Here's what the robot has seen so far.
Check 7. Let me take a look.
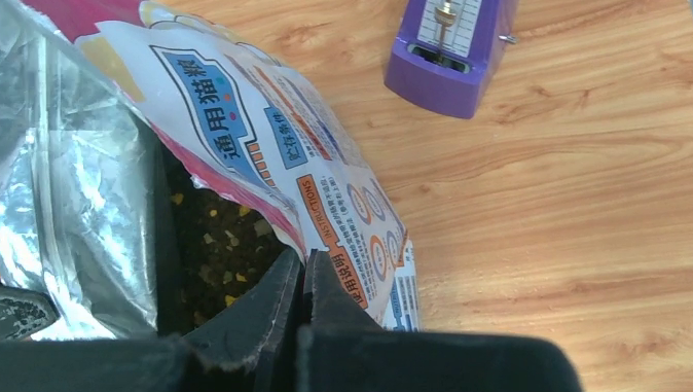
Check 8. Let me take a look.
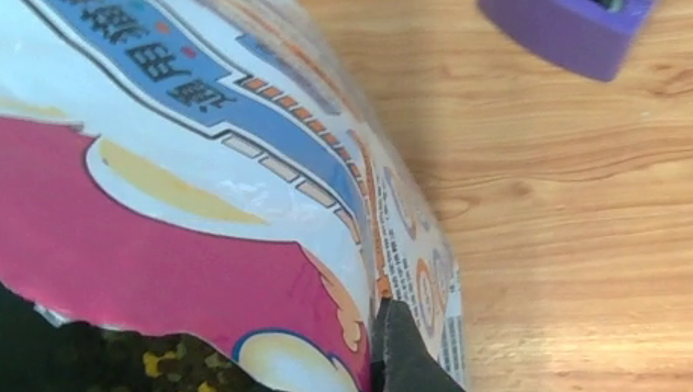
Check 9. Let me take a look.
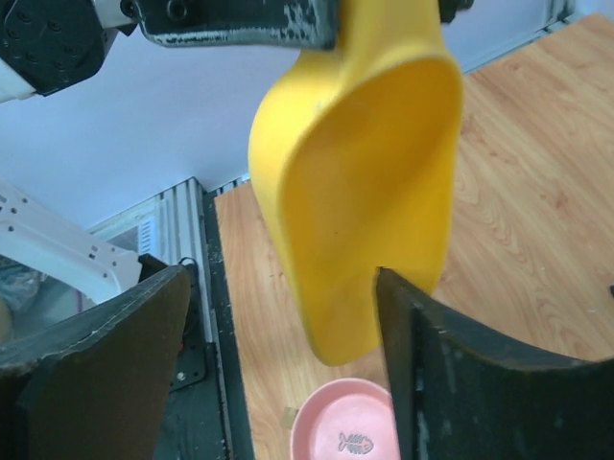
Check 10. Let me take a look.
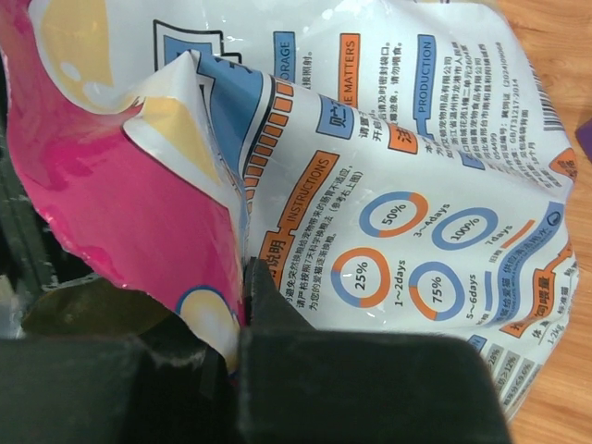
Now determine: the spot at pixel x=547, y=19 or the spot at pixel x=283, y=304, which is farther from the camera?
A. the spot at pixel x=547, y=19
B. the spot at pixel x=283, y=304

A

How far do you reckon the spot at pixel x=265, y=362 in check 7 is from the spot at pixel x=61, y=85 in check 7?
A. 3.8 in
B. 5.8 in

B

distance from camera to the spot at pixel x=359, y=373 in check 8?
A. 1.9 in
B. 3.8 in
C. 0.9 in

B

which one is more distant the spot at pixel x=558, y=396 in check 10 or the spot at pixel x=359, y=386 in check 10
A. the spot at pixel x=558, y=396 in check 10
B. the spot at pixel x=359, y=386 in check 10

A

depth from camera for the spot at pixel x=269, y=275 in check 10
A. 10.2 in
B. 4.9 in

B

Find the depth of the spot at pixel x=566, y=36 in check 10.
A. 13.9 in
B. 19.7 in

A

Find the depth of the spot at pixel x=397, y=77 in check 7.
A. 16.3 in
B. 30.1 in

A

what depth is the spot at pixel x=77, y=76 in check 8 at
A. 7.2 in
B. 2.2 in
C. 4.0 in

C

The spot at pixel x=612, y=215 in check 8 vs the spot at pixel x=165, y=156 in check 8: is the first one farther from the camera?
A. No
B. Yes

B

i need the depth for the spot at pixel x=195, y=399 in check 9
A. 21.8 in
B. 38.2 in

A

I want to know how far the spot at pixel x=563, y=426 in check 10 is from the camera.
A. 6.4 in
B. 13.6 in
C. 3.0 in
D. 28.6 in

B

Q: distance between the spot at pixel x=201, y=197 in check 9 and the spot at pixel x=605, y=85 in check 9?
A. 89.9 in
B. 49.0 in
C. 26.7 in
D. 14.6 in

C

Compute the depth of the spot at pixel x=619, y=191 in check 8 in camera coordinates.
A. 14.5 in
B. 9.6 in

A

